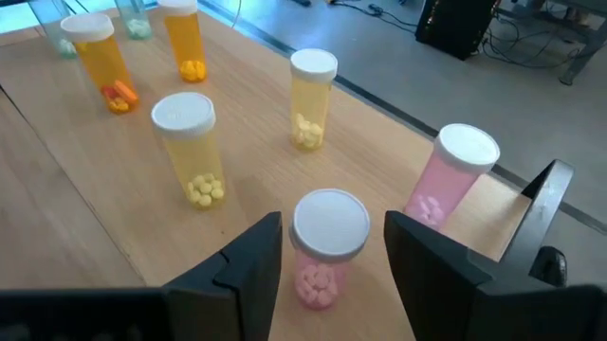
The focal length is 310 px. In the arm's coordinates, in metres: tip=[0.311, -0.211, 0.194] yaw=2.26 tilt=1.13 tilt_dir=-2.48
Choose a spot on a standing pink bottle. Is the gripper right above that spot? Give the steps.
Standing pink bottle: pixel (327, 248)
Where the gripper would land: (338, 222)
Offset right in the picture: about -0.005 m
Offset up in the picture: about -0.013 m
Picture right, in the arm's axes = (cos(yaw), sin(yaw)) = (cos(2.26), sin(2.26)) = (-0.636, 0.772)
Picture up, in the arm's axes = (-sin(yaw), cos(yaw)) = (-0.772, -0.636)
Move = offset right * picture right + offset up * picture up = -0.005 * (-0.636, 0.772) + (-0.013) * (-0.772, -0.636) = (0.013, 0.004) m
Target = tip + move = (0.311, -0.211) + (0.013, 0.004) = (0.324, -0.207) m
Distance to move = sqrt(0.013^2 + 0.004^2) = 0.014 m
Lined up (within 0.02 m)? 0.014 < 0.02, so yes
